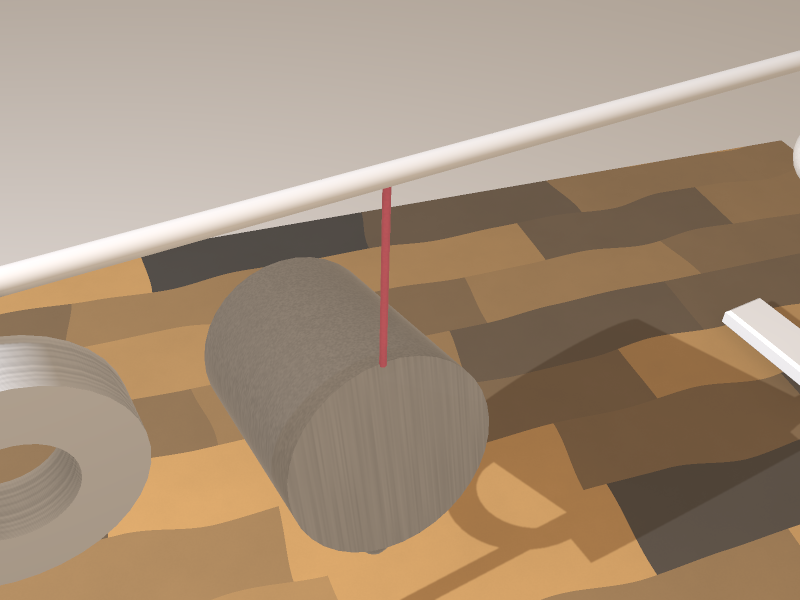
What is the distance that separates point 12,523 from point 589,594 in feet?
0.91

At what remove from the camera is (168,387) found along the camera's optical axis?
0.50 metres

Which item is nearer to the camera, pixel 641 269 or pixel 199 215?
pixel 199 215

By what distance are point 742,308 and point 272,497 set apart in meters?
0.32

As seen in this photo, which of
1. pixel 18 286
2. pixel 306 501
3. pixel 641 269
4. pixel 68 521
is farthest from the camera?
pixel 641 269

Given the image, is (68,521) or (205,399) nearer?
(68,521)

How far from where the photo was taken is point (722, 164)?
703 mm

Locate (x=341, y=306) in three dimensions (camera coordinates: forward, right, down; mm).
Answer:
(316, -21, 2)

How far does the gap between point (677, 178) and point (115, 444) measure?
56.6cm

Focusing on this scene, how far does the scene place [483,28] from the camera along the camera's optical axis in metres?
2.86

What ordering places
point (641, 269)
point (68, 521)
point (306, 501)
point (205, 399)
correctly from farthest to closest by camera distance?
1. point (641, 269)
2. point (205, 399)
3. point (306, 501)
4. point (68, 521)

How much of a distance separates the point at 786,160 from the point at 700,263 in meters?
0.18

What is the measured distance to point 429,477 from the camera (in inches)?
12.24

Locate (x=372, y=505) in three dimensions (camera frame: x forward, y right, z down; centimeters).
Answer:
(30.3, -1.0, 7.2)

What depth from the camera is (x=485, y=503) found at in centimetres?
44.5

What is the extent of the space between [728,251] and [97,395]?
513 millimetres

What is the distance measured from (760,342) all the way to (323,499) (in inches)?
13.59

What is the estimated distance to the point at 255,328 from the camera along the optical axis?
0.32 meters

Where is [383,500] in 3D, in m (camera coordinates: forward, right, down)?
(0.305, -0.006, 0.070)

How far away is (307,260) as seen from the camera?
13.98 inches

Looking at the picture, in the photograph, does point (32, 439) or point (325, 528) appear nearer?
point (32, 439)

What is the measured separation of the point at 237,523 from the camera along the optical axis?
1.415ft

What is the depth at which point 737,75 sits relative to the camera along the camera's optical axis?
0.917 ft
